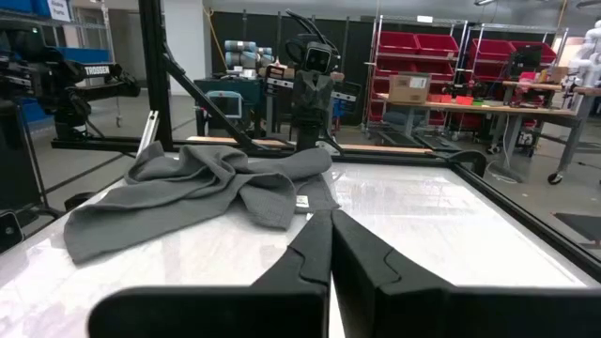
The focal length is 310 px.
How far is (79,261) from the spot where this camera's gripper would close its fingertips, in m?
0.374

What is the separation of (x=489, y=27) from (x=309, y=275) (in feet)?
16.561

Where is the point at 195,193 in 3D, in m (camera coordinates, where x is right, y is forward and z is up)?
(-0.174, 0.502, -0.039)

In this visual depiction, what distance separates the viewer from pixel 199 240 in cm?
40.8

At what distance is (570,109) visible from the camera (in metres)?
2.849

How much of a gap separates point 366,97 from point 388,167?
3.913m

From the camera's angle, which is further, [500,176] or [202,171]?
[500,176]

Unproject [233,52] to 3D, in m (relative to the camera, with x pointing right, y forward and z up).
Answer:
(-0.618, 2.763, 1.079)

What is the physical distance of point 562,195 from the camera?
9.048 ft

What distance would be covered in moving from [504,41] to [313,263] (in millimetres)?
4951

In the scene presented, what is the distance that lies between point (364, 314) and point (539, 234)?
53.5cm

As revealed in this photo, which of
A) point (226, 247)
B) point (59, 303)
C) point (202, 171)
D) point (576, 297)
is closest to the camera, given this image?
point (576, 297)

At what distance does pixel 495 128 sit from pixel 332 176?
13.189 ft

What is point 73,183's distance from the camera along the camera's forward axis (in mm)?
2681

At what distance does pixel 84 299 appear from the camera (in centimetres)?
30.1

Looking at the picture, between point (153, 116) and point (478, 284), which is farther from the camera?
point (153, 116)

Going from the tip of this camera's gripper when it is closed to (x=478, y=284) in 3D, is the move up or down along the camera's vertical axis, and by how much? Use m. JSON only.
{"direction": "down", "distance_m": 0.115}

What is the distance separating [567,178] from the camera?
3184 millimetres

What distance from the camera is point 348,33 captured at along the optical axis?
14.368 feet

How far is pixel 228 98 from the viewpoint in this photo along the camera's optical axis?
2.738 metres

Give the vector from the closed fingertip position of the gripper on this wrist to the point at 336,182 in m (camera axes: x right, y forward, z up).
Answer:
(0.064, 0.527, -0.007)

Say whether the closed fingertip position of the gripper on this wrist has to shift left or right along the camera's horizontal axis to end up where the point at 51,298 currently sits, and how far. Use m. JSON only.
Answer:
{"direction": "left", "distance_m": 0.259}

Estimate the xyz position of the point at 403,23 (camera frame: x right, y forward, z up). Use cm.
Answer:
(144.3, 426.7, 208.3)

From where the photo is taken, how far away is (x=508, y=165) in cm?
335.8

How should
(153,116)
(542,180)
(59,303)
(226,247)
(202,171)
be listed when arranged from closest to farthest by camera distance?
(59,303) < (226,247) < (202,171) < (153,116) < (542,180)

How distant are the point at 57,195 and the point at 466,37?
16.299ft
